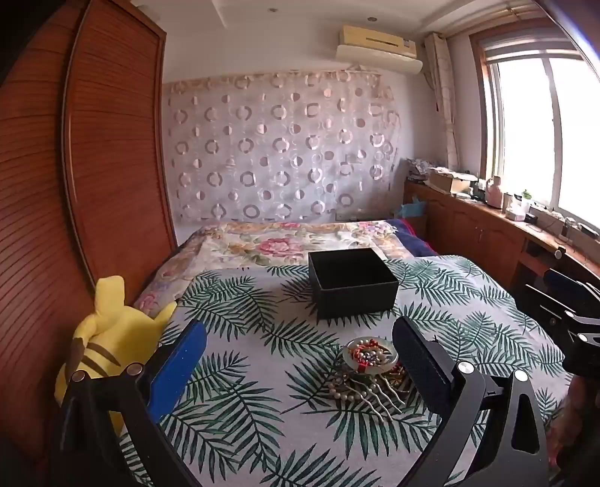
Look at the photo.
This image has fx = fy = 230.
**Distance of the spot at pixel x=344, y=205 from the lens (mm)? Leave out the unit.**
2253

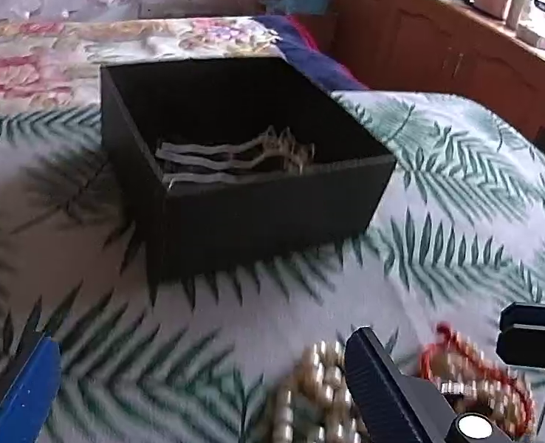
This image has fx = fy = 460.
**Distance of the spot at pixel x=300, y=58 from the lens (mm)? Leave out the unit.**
1256

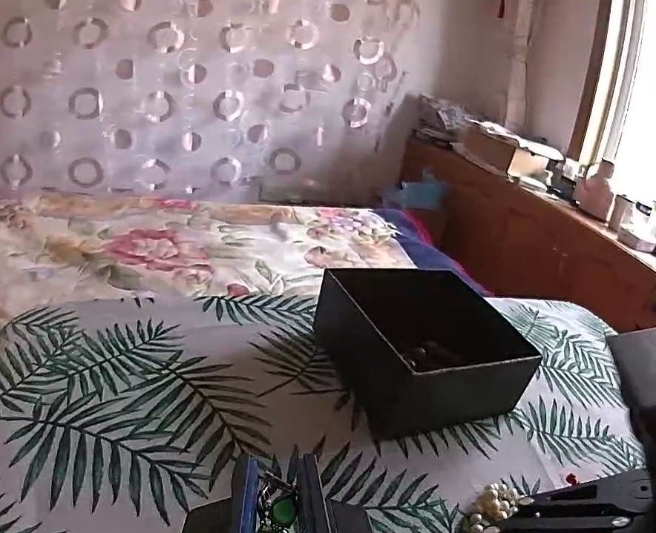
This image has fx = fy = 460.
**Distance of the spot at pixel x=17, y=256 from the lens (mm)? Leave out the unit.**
882

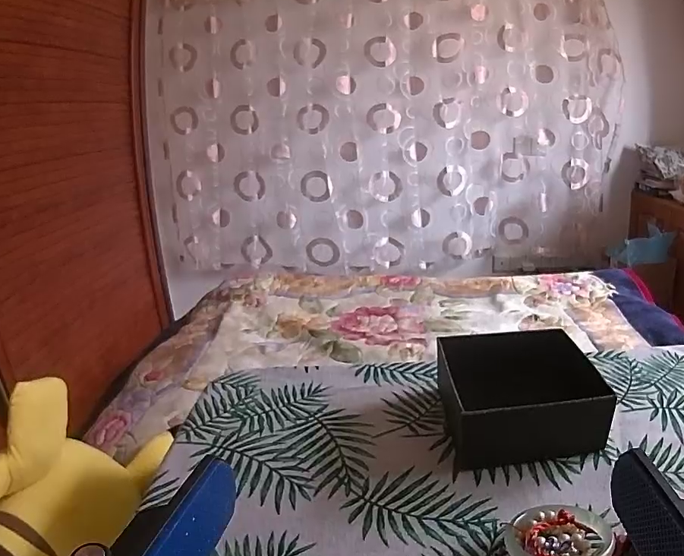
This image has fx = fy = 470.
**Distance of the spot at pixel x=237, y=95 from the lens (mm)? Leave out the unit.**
2086

